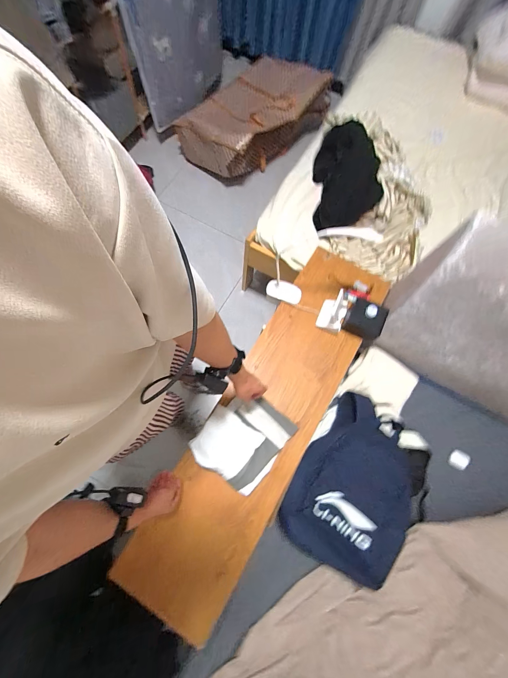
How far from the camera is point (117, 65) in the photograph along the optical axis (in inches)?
70.21

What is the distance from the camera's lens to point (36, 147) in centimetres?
11.7

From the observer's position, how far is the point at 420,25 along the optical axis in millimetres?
1903

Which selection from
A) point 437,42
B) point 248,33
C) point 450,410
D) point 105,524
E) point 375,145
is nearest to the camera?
point 105,524

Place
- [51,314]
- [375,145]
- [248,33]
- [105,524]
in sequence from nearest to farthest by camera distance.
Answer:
[51,314] < [105,524] < [375,145] < [248,33]

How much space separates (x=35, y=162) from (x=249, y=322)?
152.3cm

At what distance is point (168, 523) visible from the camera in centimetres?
69.6

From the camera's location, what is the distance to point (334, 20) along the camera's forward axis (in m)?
1.841

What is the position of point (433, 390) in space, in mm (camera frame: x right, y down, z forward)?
(680, 209, 1052)

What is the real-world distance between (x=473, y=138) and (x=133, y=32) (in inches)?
77.58

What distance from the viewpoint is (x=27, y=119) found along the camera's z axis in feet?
0.374

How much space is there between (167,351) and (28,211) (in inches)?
14.08

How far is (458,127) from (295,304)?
4.939 ft

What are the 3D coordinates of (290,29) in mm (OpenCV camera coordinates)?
(227, -2005, 1924)

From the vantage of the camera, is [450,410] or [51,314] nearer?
[51,314]

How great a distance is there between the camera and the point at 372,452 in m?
0.856

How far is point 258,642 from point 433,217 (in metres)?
2.107

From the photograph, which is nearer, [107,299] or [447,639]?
[107,299]

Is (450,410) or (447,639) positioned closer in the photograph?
(447,639)

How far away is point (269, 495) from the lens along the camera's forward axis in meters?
0.722

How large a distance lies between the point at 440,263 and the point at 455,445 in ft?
2.322

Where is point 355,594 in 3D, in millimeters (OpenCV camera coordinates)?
(316, 806, 795)

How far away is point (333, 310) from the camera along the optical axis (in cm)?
89.4
